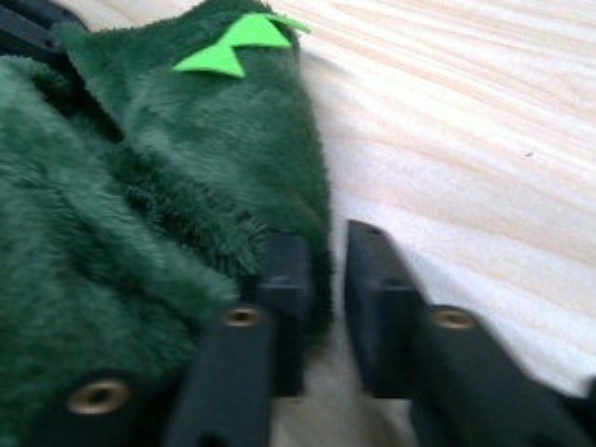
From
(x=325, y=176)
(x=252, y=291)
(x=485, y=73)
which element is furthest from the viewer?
(x=485, y=73)

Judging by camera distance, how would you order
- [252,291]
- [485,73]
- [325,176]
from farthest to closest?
[485,73], [325,176], [252,291]

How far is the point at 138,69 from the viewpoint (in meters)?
0.11

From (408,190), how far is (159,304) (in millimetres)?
81

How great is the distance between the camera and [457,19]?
0.16 metres

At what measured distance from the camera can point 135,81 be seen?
0.11m

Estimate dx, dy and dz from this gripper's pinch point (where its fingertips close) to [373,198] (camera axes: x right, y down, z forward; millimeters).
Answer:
(19, -14, 15)

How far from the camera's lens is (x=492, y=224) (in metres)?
0.12

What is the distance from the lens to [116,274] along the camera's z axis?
3.26 inches

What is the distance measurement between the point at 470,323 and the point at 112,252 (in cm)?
6.9

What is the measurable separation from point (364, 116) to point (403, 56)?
3.3 cm

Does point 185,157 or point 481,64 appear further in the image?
point 481,64

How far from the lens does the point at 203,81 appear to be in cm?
9.8

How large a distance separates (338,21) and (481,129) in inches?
3.14

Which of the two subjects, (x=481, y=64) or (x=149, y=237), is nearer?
(x=149, y=237)

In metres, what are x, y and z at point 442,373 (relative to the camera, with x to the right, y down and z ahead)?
(0.020, 0.021, 0.058)

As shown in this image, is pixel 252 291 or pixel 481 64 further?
pixel 481 64

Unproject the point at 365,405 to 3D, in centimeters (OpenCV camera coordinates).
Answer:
(1.6, 4.4, 9.9)

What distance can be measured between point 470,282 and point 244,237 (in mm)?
64

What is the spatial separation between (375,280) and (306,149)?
35mm

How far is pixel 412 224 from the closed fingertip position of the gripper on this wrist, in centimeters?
3.1

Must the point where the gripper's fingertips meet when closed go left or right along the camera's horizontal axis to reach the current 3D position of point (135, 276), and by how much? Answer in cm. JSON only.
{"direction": "left", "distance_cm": 3.8}

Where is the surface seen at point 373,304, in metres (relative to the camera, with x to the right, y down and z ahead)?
(0.013, 0.014, 0.073)

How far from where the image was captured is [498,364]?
57mm

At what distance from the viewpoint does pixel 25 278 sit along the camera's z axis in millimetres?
69

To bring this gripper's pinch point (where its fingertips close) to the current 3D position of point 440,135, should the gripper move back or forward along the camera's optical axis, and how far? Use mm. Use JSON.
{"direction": "forward", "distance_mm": 23}

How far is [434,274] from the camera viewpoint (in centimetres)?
11.3
